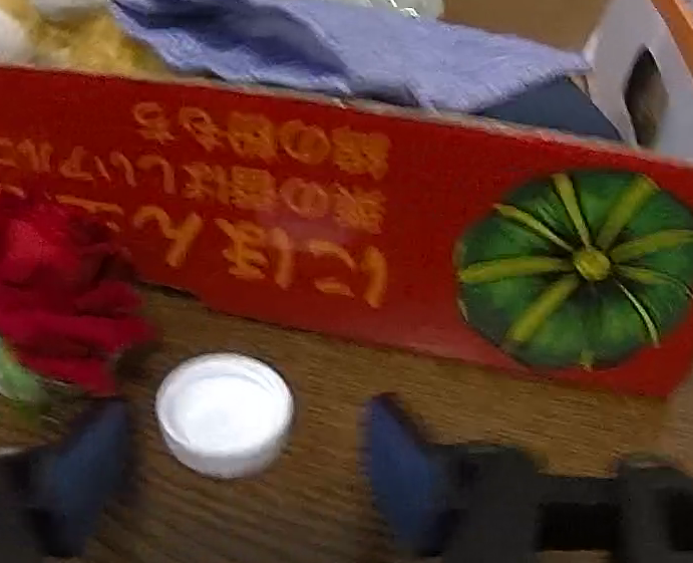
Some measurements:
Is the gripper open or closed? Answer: The gripper is open, with a gap between its two fingers.
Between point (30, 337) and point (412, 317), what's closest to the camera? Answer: Point (30, 337) is in front.
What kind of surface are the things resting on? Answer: They are on a brown surface with a wood grain look.
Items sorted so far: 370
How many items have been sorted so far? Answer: 370 items
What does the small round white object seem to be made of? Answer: It seems to be made of plastic.
